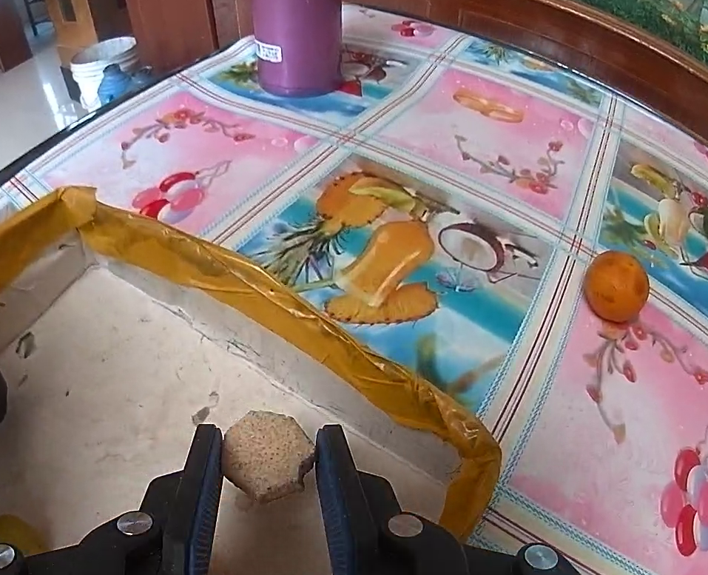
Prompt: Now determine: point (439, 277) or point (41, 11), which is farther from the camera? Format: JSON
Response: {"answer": "point (41, 11)"}

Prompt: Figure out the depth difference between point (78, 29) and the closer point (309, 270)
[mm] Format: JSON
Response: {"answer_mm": 1317}

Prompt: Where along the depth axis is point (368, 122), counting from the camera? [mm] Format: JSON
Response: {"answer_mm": 278}

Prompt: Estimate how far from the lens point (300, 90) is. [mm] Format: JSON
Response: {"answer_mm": 296}

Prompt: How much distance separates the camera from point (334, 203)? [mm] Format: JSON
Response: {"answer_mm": 222}

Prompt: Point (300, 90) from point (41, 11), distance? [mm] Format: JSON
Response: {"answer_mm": 4466}

